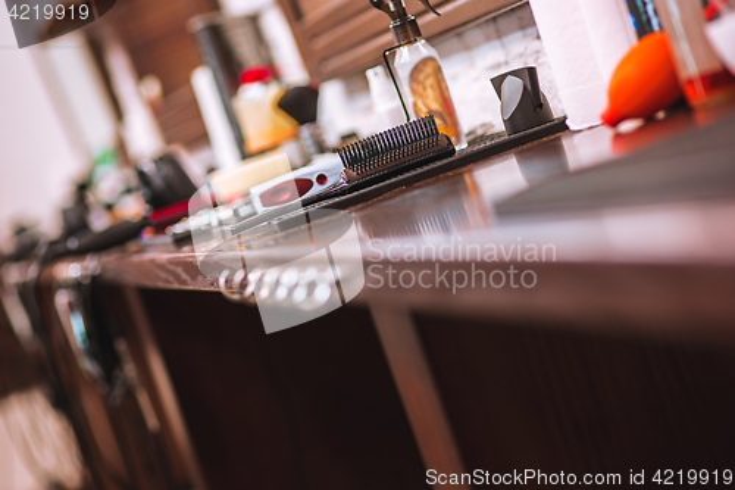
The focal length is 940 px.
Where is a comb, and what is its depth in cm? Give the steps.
Position in the image: (372, 164)
Endpoints: (234, 231), (443, 134)
Span in pixels = √((443 - 234)² + (231 - 134)²) = 230 px
True span ≈ 18.3 cm
Distance from the camera = focal length · true span / span in pixels = 940 · 18.3 / 230 = 74.8 cm
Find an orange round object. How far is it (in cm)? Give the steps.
Position in the image: (643, 81)
Endpoints: (613, 127), (668, 36)
Span in pixels = √((668 - 613)² + (127 - 36)²) = 106 px
True span ≈ 6.7 cm
Distance from the camera = focal length · true span / span in pixels = 940 · 6.7 / 106 = 59.4 cm
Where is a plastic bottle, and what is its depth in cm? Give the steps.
Position in the image: (262, 111)
Endpoints: (253, 66), (271, 149)
Span in pixels = √((271 - 253)² + (149 - 66)²) = 85 px
True span ≈ 13.5 cm
Distance from the camera = focal length · true span / span in pixels = 940 · 13.5 / 85 = 149.3 cm
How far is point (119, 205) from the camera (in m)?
1.92
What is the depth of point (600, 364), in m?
0.76
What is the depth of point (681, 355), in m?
0.69
